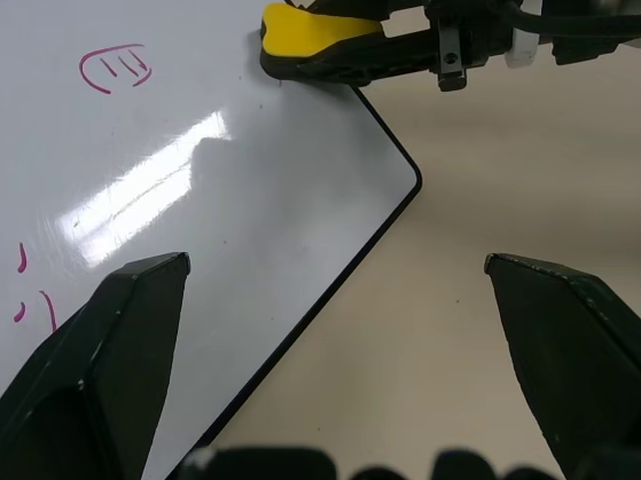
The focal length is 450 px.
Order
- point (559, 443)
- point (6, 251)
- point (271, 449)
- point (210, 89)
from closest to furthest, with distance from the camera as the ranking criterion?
point (271, 449), point (559, 443), point (6, 251), point (210, 89)

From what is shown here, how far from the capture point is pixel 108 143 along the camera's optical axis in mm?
188

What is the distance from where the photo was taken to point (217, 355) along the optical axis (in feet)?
0.617

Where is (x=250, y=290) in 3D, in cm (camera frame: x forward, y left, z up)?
(20.6, 3.2, -2.3)

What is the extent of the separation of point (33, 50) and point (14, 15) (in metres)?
0.018

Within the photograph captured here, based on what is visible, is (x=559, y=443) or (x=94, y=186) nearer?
(x=559, y=443)

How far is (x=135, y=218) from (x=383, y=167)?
152mm

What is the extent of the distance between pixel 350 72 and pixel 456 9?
6.1cm

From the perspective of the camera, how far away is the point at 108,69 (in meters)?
0.198

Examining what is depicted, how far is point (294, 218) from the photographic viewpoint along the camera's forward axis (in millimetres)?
231

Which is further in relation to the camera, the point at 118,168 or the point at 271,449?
the point at 118,168

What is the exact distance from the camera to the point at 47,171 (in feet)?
0.560

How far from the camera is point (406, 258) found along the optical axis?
0.263 metres

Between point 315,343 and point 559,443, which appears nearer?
point 559,443

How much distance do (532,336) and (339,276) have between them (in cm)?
15.4

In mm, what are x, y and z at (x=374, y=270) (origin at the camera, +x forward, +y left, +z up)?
(253, -30, -17)

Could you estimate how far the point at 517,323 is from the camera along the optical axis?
94 mm

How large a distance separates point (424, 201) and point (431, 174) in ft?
0.090

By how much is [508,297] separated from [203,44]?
0.204 metres

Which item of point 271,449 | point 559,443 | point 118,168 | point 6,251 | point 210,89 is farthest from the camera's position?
point 210,89

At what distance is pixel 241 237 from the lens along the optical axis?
21.1 cm

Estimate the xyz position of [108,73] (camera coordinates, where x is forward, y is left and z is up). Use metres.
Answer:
(0.197, 0.095, 0.075)

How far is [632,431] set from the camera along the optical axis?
6.4 cm
